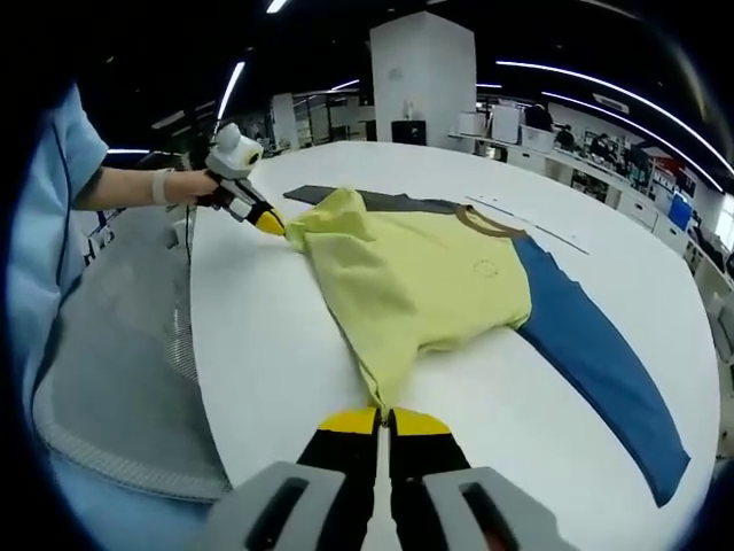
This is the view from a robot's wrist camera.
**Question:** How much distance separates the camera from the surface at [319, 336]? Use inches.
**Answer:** About 8.7 inches from the camera.

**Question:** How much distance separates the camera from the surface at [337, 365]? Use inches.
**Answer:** About 7.7 inches from the camera.

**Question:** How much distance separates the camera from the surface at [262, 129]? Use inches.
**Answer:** About 160.2 inches from the camera.

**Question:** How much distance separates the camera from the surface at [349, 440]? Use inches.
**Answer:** About 2.9 inches from the camera.

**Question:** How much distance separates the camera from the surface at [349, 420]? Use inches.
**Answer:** About 3.4 inches from the camera.

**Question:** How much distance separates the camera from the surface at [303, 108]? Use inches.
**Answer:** About 163.8 inches from the camera.

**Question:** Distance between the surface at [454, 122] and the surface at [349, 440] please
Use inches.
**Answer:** Just about 128.7 inches.

